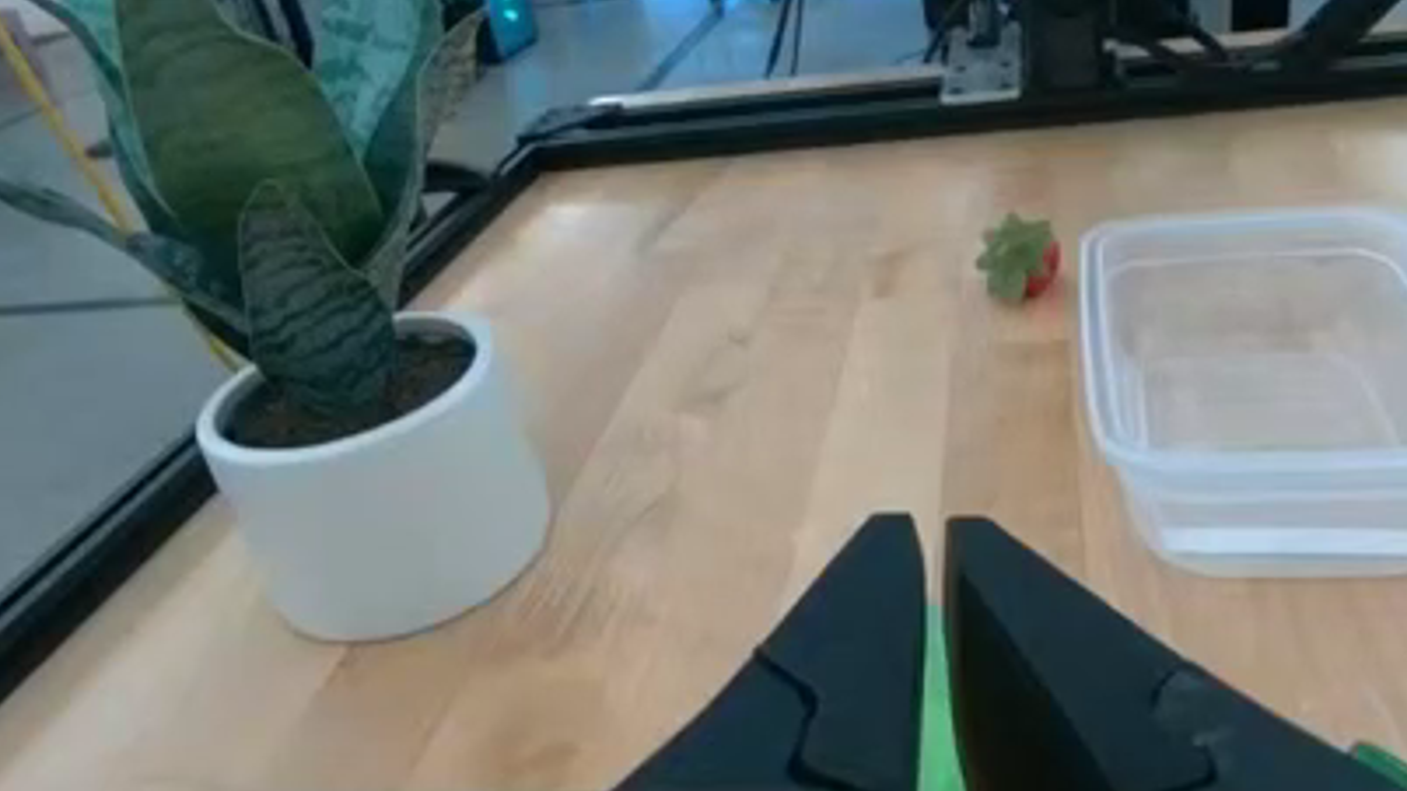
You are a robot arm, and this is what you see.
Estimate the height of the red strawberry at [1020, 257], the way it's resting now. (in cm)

2.7 cm

